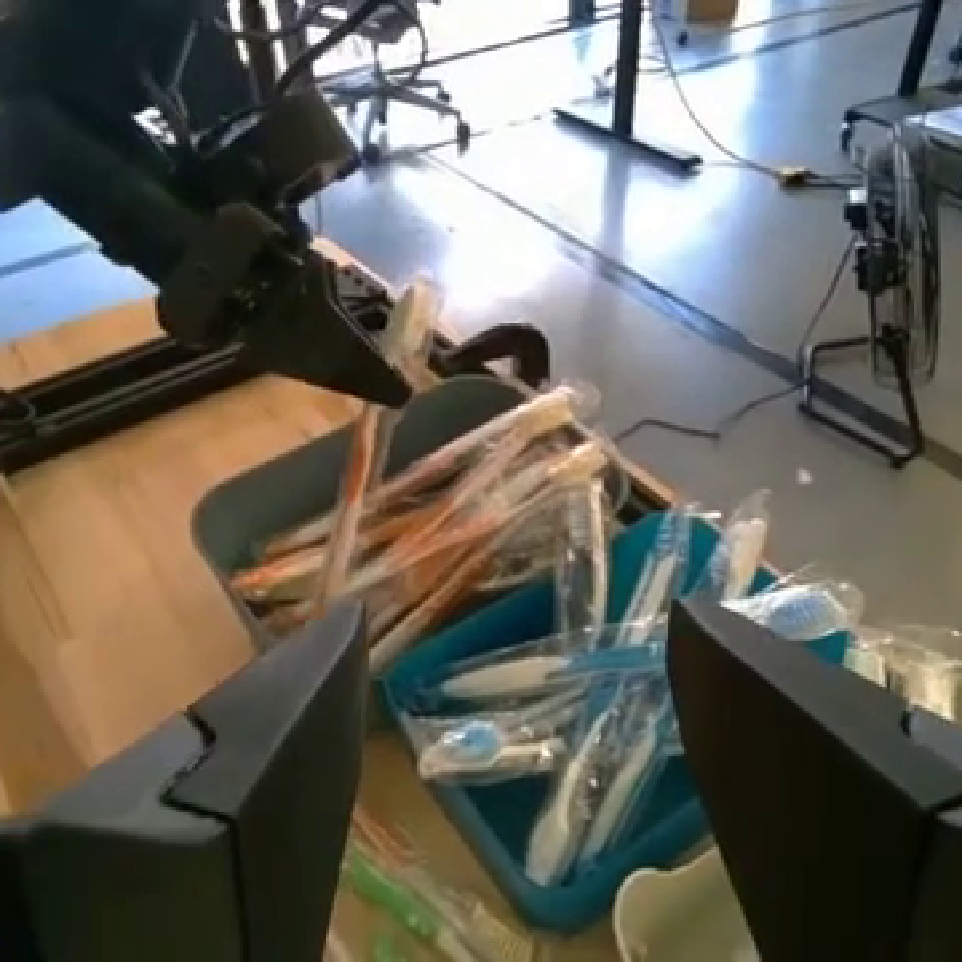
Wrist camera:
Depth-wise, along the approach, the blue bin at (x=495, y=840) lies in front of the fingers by 16 centimeters.
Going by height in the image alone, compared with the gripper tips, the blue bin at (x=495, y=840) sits lower.
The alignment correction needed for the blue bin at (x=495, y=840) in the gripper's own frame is 1 centimeter to the right and 19 centimeters down.
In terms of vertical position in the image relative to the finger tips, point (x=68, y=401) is further up.
